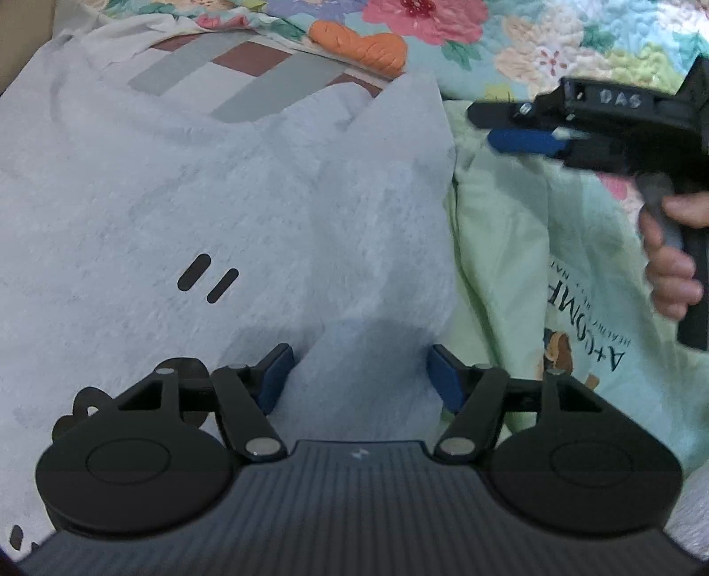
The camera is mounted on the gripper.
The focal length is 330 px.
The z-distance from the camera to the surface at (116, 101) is 22.8 cm.
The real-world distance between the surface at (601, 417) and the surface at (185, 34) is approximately 51.0 cm.
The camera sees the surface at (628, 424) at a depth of 5.7 cm.
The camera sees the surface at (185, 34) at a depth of 29.0 cm.
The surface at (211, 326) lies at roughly 18.1 cm from the camera.
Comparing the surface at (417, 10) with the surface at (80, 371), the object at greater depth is the surface at (417, 10).
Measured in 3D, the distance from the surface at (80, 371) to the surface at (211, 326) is 9.5 cm.
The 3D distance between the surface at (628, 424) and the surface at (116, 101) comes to 41.9 cm.
